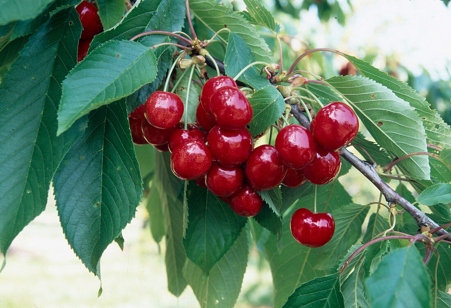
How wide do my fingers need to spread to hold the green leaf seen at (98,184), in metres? 0.049 metres
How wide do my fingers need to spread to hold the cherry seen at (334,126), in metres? 0.026 metres
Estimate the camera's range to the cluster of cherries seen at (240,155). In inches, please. 9.1 inches
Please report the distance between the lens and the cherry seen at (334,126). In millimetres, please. 224 millimetres
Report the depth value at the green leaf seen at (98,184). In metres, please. 0.246 metres
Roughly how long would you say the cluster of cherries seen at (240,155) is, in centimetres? 11.5 centimetres
